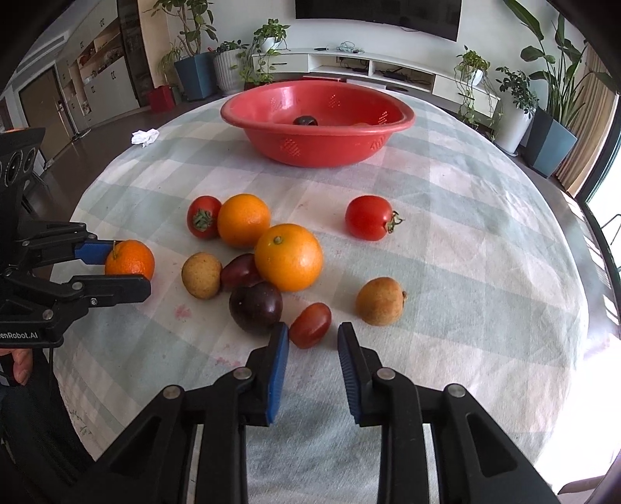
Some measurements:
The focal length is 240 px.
Operator: Would the round table seen at x=484, y=233 be farther from the viewpoint than the crumpled white tissue seen at x=146, y=136?
[A] Yes
[B] No
Robot: B
Operator: Would the red bowl seen at x=311, y=147 be farther from the viewpoint than the dark plum seen at x=255, y=306?
[A] No
[B] Yes
Robot: B
Operator: Would the spot at x=465, y=145 be farther from the viewpoint than the spot at x=419, y=356?
[A] Yes
[B] No
Robot: A
Operator: Would the small red grape tomato seen at x=311, y=325 be farther from the viewpoint than the spot at x=395, y=116?
[A] Yes
[B] No
Robot: B
Operator: Would the spot at x=285, y=305 be farther from the viewpoint than the spot at x=435, y=118?
[A] Yes
[B] No
Robot: B
